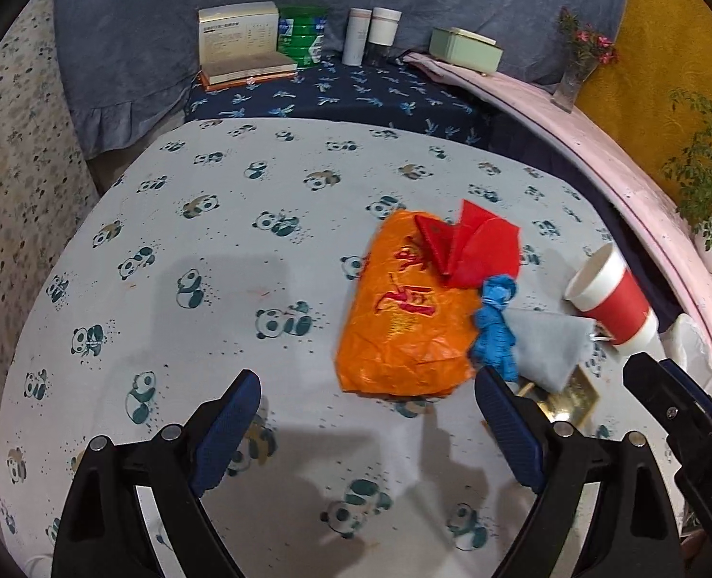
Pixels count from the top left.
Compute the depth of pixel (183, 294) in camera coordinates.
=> 17.8 cm
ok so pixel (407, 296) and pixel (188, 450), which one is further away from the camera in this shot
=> pixel (407, 296)
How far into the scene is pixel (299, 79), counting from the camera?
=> 53.9 cm
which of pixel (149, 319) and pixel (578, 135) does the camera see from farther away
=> pixel (578, 135)
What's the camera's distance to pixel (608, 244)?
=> 18.9 cm
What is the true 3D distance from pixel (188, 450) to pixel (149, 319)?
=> 13.6 cm
